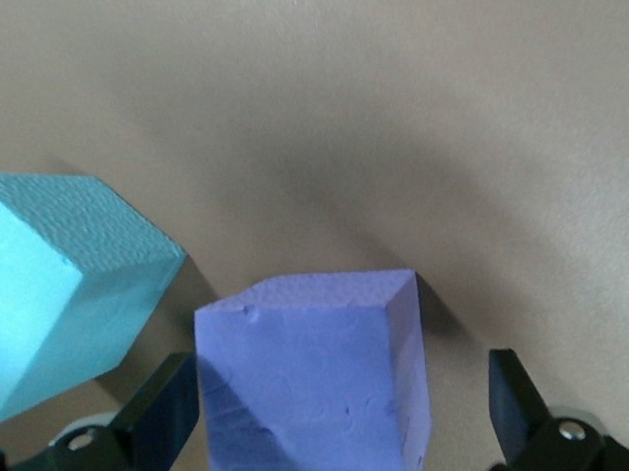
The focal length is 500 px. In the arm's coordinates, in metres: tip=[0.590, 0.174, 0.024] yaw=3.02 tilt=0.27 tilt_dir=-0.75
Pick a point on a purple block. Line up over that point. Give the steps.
Purple block: pixel (310, 375)
Where the gripper would land: (344, 358)
Error right in the picture ≈ 0.000 m
Error up in the picture ≈ 0.005 m (as if seen from straight overhead; perspective puts the point's pixel below the landing spot)
Picture right, in the arm's axes = (cos(yaw), sin(yaw)) = (cos(3.02), sin(3.02)) = (-0.993, 0.121)
Picture up, in the arm's axes = (-sin(yaw), cos(yaw)) = (-0.121, -0.993)
Move = error right × picture right + error up × picture up = 0.000 × (-0.993, 0.121) + 0.005 × (-0.121, -0.993) = (-0.001, -0.005) m
New position = tip + move = (0.590, 0.174) + (-0.001, -0.005) = (0.589, 0.169) m
Length of the move = √((-0.001)² + (-0.005)²) = 0.005 m
Lined up already (within 0.02 m)? 0.005 < 0.02, so yes
